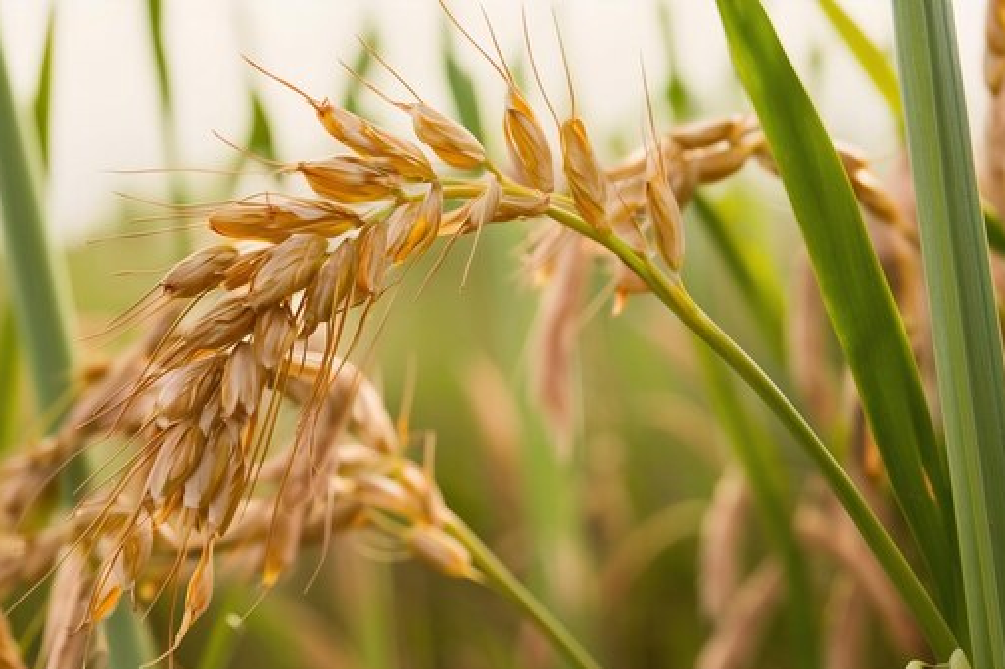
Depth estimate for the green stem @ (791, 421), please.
roughly 140 millimetres

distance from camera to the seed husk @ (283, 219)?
roughly 131 millimetres

